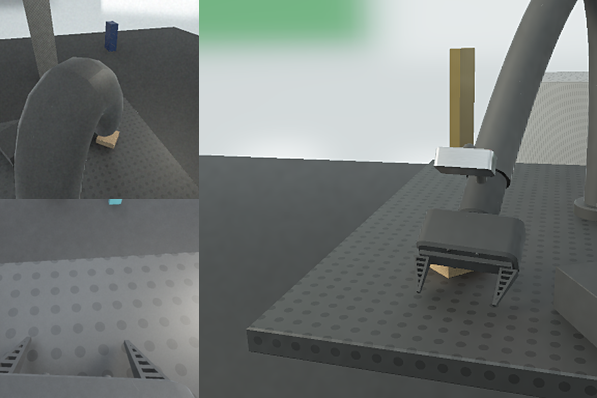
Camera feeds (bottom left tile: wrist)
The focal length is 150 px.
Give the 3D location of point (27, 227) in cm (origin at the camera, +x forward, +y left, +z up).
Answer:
(137.0, 71.3, 70.7)

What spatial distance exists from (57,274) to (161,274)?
12.4 cm

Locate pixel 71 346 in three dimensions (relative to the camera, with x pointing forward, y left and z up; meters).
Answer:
(0.137, 0.027, -0.046)

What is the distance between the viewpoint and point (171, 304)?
174mm

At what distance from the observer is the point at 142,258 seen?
0.651 ft

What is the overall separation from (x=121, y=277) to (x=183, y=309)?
0.073 m

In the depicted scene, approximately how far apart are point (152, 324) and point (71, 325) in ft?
0.270

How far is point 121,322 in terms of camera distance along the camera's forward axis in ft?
0.511

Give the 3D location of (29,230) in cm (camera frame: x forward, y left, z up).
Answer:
(135.7, 68.9, 67.2)

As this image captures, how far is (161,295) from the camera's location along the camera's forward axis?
177mm

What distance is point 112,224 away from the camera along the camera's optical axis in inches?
60.42

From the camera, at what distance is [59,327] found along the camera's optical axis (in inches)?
5.62

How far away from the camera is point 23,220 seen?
140.2 cm

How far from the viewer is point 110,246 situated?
139.7cm

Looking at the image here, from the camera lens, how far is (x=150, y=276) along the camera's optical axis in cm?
18.7
